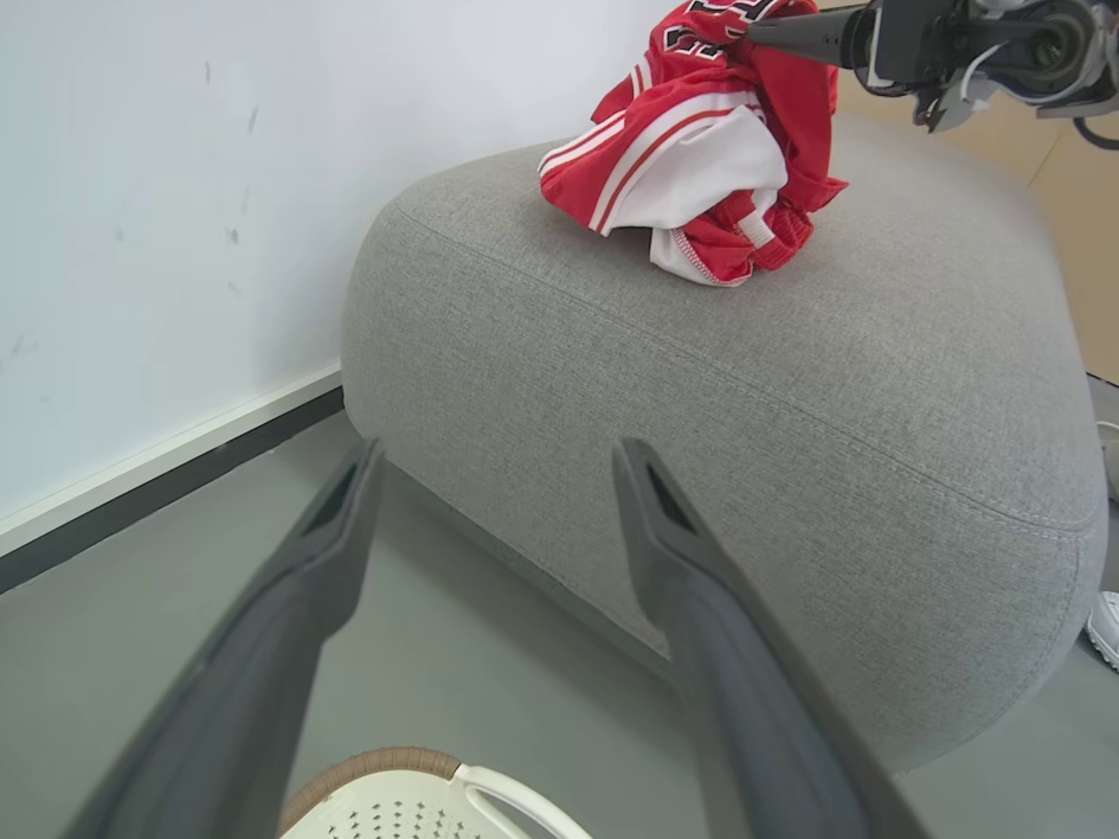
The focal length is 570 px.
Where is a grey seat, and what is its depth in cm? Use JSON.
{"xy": [741, 399], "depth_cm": 33.5}
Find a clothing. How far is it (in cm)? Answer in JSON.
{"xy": [695, 165], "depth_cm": 32.9}
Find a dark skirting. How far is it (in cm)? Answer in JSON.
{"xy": [32, 556], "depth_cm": 47.1}
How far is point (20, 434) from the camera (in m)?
0.42
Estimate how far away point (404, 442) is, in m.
0.49
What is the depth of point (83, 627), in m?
0.47
